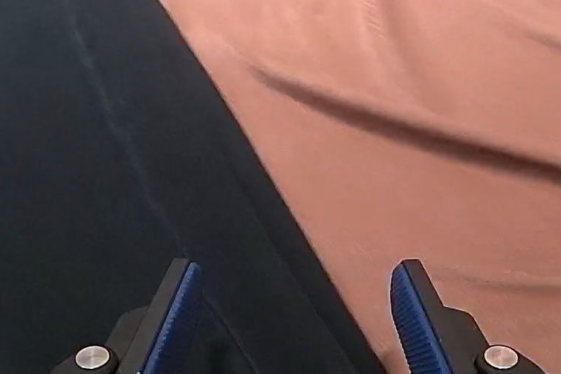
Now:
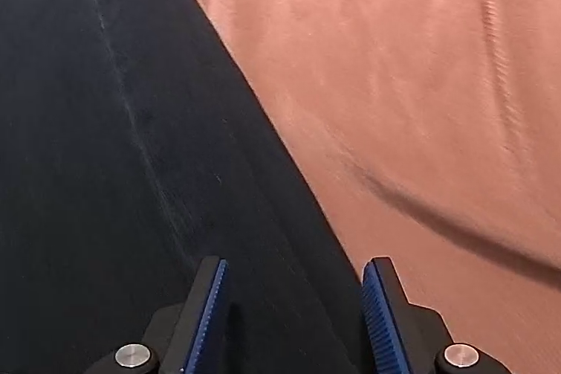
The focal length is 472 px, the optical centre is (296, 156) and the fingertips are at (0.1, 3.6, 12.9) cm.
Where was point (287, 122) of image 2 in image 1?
[199, 43]
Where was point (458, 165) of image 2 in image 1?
[329, 59]
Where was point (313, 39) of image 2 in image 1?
out of view
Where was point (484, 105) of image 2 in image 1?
[356, 22]
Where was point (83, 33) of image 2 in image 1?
out of view
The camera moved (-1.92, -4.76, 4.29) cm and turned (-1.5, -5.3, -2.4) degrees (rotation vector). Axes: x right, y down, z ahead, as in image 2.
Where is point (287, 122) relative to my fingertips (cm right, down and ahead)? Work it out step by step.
In image 1: (199, 43)
Lens distortion: small
Corrected for the turn = (199, 43) rotated by (1.5, 5.3, 2.4) degrees = (248, 29)
Parallax in y = 29 − 122 = -93 px
Pixels from centre = 29 − 156 = -127 px
Depth = (focal length × move down − pixels from centre × move ahead) / parallax = (472 × (-4.76) − (-127) × 4.29) / (-93) = (-2246.72 − (-544.83)) / (-93) = -1701.89 / (-93) = 18.3 cm
Right of the camera = (x − centre x) × depth / focal length = (287 − 296) × 18.3 / 472 = -0.3 cm
Down from the camera = (y − centre y) × depth / focal length = (122 − 156) × 18.3 / 472 = -1.3 cm
Offset = (right, down, depth) − fingertips = (-0.3, -1.3, 18.3) − (0.1, 3.6, 12.9) = (-0.4, -4.9, 5.4) cm
If I closed now, would that point be between the fingertips? no
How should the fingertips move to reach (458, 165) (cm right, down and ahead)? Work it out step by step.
In image 1: (329, 59)
Lens distortion: small
Corrected for the turn = (329, 59) rotated by (1.5, 5.3, 2.4) degrees = (378, 47)
Parallax in y = 47 − 165 = -118 px
Pixels from centre = 47 − 156 = -109 px
Depth = (focal length × move down − pixels from centre × move ahead) / parallax = (472 × (-4.76) − (-109) × 4.29) / (-118) = (-2246.72 − (-467.61)) / (-118) = -1779.11 / (-118) = 15.1 cm
Right of the camera ≈ 5.4 cm
Down from the camera ≈ 0.3 cm
Offset = (right, down, depth) − fingertips = (5.4, 0.3, 15.1) − (0.1, 3.6, 12.9) = (5.3, -3.3, 2.2) cm
If I closed now, would that point be between the fingertips? no
